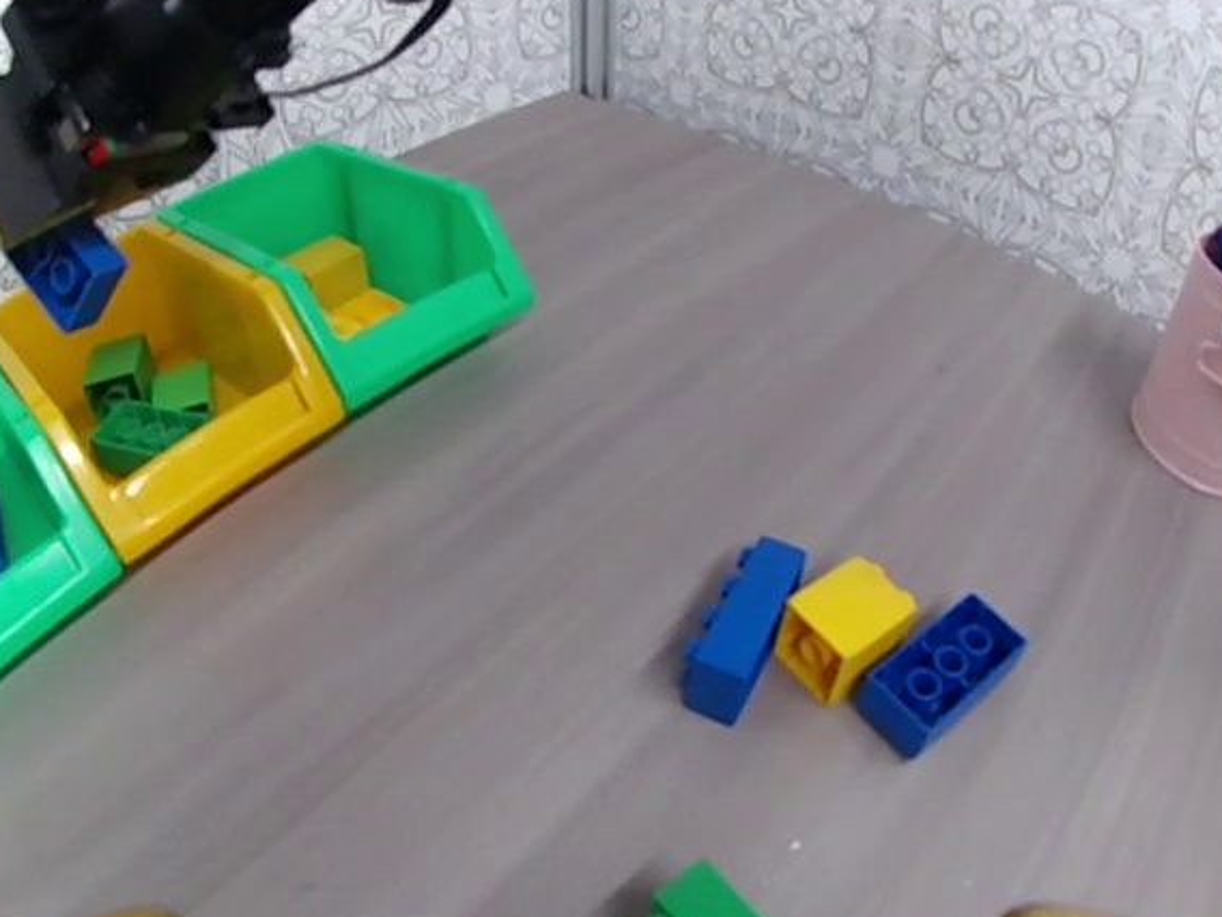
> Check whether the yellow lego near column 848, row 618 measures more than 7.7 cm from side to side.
No.
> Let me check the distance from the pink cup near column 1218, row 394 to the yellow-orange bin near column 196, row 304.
The segment joining the pink cup near column 1218, row 394 and the yellow-orange bin near column 196, row 304 has a length of 52.7 cm.
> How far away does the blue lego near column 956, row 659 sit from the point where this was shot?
The distance from the camera to the blue lego near column 956, row 659 is 30.6 cm.
